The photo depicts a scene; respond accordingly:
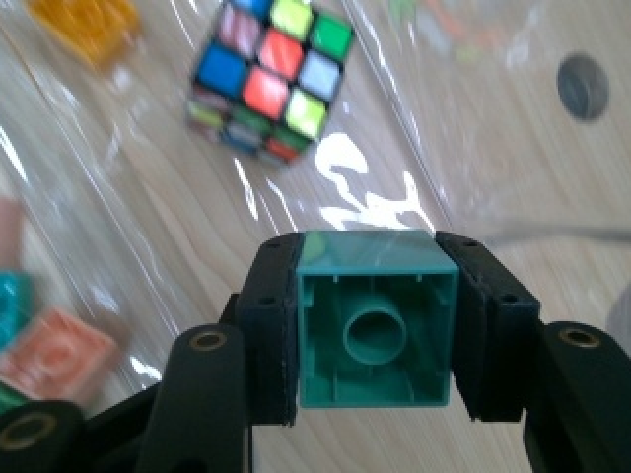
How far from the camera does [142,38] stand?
0.703 ft

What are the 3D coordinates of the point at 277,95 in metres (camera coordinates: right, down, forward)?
(-0.015, -0.057, 0.173)

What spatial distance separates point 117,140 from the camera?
20.9 cm

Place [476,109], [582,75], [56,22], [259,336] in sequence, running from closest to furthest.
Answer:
[259,336]
[56,22]
[476,109]
[582,75]

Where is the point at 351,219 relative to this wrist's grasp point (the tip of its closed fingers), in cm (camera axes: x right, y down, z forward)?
(0.7, -1.8, 12.9)

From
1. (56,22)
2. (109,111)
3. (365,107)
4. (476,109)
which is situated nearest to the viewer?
(56,22)

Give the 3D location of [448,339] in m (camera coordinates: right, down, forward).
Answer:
(0.027, 0.021, 0.086)

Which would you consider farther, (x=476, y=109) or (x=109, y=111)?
(x=476, y=109)

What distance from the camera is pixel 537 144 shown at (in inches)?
11.09

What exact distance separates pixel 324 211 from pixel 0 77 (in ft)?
0.532

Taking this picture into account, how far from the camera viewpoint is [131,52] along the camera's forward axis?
0.212 m

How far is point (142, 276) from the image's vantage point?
20.9 centimetres

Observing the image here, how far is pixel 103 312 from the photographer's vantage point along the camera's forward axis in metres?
0.203

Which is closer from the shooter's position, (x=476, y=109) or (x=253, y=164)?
(x=253, y=164)

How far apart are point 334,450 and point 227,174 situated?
0.158 m

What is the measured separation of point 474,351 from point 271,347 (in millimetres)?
37

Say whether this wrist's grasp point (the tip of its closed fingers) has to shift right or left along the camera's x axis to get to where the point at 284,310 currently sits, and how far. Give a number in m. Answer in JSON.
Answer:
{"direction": "left", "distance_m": 0.019}

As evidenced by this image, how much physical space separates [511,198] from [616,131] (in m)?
0.111

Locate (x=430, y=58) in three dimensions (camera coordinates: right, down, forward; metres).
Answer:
(0.071, -0.110, 0.261)

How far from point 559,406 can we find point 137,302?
191mm

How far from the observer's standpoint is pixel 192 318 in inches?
8.42

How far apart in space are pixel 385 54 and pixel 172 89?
0.123 meters

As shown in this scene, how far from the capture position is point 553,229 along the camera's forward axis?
281 mm

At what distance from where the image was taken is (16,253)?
19.5 centimetres

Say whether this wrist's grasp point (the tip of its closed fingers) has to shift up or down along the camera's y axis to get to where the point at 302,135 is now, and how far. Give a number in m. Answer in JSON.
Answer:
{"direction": "up", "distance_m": 0.050}

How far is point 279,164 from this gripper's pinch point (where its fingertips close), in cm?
12.4

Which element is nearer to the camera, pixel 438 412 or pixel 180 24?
pixel 180 24
